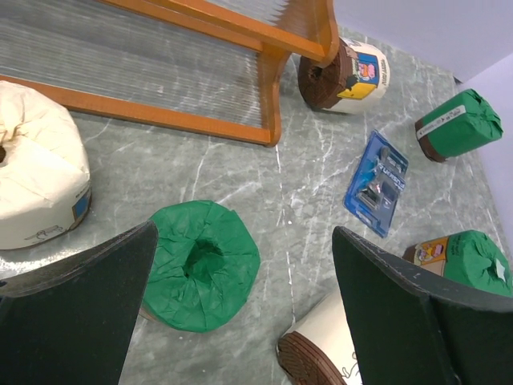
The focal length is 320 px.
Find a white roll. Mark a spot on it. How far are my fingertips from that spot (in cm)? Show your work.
Where the fingertips would meet: at (242, 231), depth ≈ 14.9 cm
White roll: at (45, 186), depth ≈ 23.0 cm
Forward = object depth - fingertip depth = 23.0 - 14.9 = 8.1 cm
Right of the fingertips ≈ -15.0 cm
Down from the fingertips ≈ -2.4 cm
Straight-line distance = sqrt(forward^2 + right^2 + down^2) = sqrt(8.1^2 + (-15.0)^2 + (-2.4)^2) = 17.2 cm
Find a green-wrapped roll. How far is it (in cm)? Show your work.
Location: (466, 123)
Opposite edges: (446, 101), (468, 151)
Size in pixels = sqrt((468 - 446)^2 + (151 - 101)^2) = 55 px
Real size ≈ 11.0 cm
Depth = focal length * real size / size in pixels = 320 * 11.0 / 55 = 64.0 cm
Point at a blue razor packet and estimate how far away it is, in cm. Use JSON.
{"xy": [377, 188], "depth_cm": 54.0}
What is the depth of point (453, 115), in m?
0.601
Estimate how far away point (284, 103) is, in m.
0.527
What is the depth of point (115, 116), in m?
0.372
